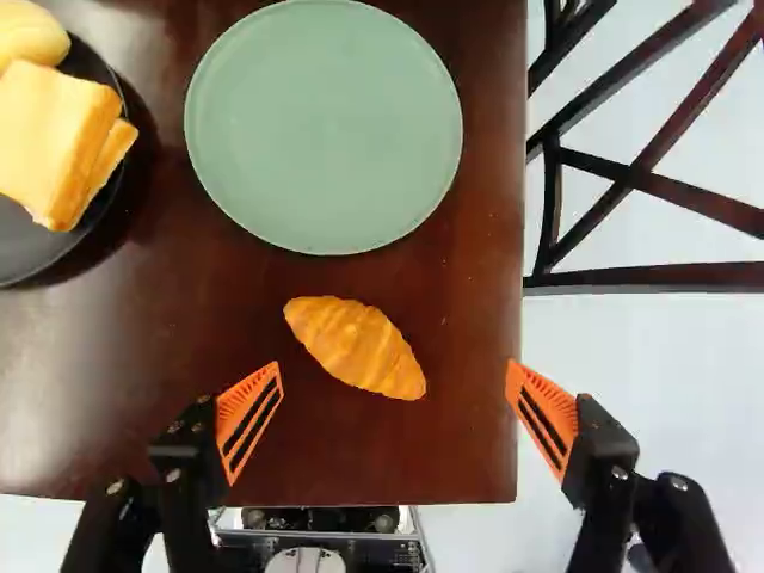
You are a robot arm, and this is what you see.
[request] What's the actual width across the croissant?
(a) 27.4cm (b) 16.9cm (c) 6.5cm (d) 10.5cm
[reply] (c)
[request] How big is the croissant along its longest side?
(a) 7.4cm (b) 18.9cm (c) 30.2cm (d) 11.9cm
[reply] (d)
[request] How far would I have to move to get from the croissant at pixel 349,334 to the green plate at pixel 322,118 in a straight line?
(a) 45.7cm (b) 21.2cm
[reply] (b)
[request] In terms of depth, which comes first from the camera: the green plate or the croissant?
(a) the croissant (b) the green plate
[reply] (a)
